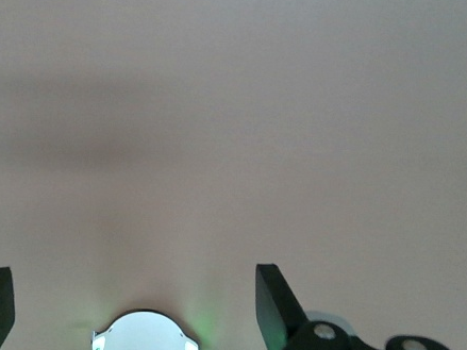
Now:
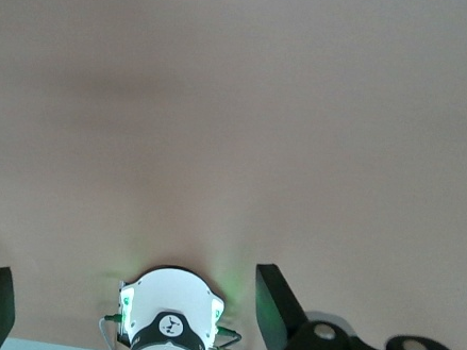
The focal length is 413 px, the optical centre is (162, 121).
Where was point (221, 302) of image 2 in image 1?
[195, 345]
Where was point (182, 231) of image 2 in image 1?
[151, 271]
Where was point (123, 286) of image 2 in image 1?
[95, 336]
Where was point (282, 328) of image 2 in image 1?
on the gripper
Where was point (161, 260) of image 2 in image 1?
[131, 304]
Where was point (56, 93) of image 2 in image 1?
[22, 137]
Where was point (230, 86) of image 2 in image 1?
[184, 122]
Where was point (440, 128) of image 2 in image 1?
[381, 150]
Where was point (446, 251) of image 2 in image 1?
[408, 273]
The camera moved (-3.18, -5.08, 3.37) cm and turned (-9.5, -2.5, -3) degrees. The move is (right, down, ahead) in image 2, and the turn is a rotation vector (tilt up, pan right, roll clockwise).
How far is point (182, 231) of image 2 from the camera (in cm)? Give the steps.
Match in image 1: (151, 271)
Lens distortion: small
Without the rotation = (151, 271) rotated by (9.5, 2.5, 3) degrees = (163, 197)
Shift in y = 197 - 231 = -34 px
Pixels from centre = 197 - 121 = 76 px
Depth = (focal length · move down - pixels from centre · move ahead) / shift = (413 · (-5.08) - 76 · 3.37) / (-34) = (-2098.04 - 256.12) / (-34) = -2354.16 / (-34) = 69.2 cm
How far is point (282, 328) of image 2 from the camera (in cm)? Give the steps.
Match in image 1: it moves with the camera, so can't triangulate
Depth ≈ 11.6 cm
